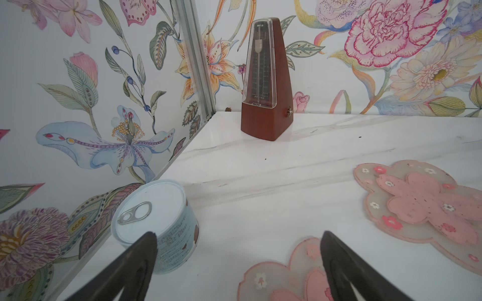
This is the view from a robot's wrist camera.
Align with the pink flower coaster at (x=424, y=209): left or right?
From what I can see, right.
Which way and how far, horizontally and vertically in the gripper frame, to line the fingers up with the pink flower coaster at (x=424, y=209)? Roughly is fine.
Move 9 in right and 3 in down.
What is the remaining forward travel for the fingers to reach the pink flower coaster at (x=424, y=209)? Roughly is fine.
3 in forward.
